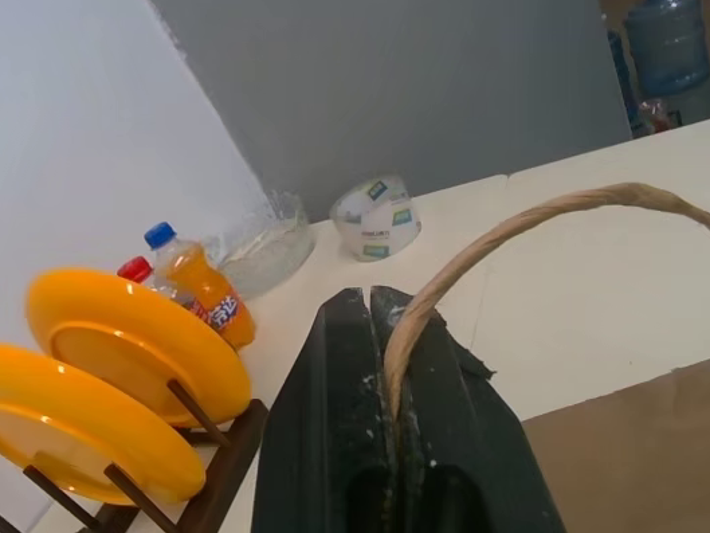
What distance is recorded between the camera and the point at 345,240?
1.933ft

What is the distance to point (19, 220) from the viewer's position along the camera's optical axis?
19.96 inches

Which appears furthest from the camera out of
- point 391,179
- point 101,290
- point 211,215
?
point 211,215

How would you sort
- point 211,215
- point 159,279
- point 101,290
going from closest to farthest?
point 101,290 → point 159,279 → point 211,215

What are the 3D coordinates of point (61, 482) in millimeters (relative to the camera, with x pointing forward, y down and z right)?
(375, 158, -215)

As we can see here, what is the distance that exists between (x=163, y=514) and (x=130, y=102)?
0.51 m

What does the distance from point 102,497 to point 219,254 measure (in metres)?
0.36

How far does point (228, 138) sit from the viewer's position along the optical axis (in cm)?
78.9

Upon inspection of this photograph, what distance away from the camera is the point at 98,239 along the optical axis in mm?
576

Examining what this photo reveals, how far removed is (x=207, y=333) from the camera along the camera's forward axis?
0.35 meters

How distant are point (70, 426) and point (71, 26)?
0.51m

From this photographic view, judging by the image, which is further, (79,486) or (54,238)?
(54,238)

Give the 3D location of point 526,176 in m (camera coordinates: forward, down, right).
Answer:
(0.580, -0.097, 0.185)

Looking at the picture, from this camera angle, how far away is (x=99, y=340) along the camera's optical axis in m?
0.35

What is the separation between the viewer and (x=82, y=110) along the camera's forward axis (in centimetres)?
58.9

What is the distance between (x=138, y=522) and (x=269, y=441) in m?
0.42

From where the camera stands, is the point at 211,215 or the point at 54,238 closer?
the point at 54,238

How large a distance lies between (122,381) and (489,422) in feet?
1.24

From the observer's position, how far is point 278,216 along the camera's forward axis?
0.75 m

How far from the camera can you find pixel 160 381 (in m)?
0.37

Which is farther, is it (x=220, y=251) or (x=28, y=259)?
(x=220, y=251)

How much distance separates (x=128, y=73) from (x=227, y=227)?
9.49 inches

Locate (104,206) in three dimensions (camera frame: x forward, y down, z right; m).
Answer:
(0.589, -0.069, -0.287)
